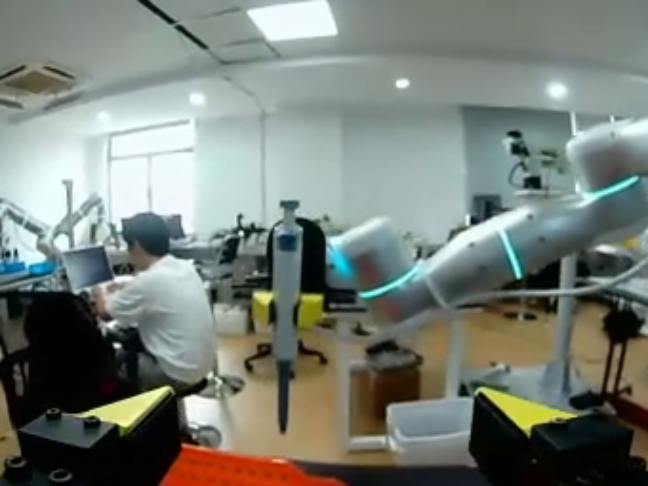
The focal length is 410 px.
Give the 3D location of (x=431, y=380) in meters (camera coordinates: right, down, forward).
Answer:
(0.736, 0.937, 2.588)

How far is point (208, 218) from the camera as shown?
5.364 metres

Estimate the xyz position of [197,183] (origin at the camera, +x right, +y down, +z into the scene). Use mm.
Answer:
(-1739, -813, 5339)

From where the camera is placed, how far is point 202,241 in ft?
16.691

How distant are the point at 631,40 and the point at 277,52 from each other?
10.570 feet

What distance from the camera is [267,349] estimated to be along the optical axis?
305.6cm

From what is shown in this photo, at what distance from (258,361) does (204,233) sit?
2.788 m

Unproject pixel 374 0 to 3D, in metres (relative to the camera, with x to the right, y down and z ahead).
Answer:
(0.360, -1.721, 2.493)

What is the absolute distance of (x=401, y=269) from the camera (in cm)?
59.6

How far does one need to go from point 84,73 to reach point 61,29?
108.1cm

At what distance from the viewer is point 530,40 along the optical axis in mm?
2875

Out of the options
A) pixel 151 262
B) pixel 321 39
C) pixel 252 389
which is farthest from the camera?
pixel 321 39

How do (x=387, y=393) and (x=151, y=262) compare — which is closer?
(x=151, y=262)

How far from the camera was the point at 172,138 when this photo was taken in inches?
214.24

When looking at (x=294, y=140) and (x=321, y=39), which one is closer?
(x=321, y=39)

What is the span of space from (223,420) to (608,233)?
219.9 centimetres

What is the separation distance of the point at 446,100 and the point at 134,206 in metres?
4.619

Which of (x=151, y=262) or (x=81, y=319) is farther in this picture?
(x=151, y=262)

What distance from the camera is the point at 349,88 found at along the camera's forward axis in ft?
14.182

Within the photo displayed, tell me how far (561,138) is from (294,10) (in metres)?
4.181

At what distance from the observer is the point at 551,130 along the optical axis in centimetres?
482.3

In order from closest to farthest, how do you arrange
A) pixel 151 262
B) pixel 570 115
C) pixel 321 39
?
pixel 151 262, pixel 321 39, pixel 570 115

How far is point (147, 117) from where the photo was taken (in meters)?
4.892
